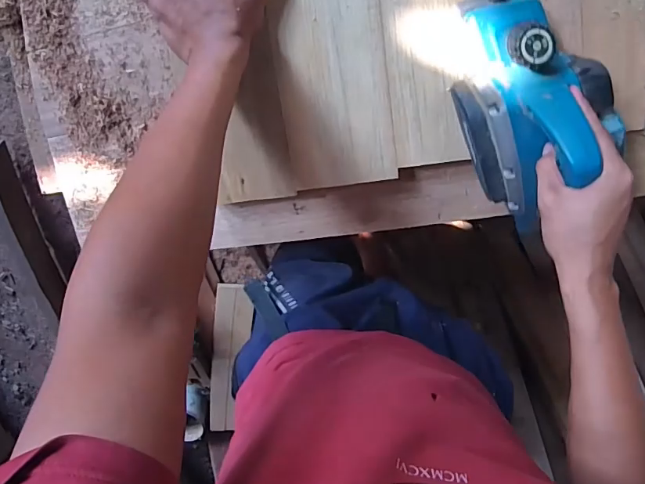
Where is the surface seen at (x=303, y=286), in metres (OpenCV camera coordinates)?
(-0.024, 0.056, 0.619)

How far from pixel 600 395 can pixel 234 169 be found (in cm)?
42.2

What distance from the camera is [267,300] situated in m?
0.609

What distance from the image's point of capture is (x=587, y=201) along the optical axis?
344 mm

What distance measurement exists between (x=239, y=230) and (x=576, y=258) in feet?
1.258

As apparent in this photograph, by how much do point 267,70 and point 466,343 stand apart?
1.410ft

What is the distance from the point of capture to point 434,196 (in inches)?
21.81

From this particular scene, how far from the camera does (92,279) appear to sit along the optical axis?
0.828 ft

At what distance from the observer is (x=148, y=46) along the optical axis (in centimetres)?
47.4

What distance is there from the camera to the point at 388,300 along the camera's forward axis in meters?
0.638

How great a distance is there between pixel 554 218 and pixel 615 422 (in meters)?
0.188

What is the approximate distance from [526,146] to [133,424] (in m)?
0.386

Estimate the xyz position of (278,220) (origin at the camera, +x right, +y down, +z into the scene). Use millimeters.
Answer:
(-52, -25, 573)

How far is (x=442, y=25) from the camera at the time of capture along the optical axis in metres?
0.435

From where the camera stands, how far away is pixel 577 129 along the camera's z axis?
1.139 feet

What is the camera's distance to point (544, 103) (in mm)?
367

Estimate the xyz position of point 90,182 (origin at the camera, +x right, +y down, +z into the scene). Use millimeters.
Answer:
(-294, -67, 555)
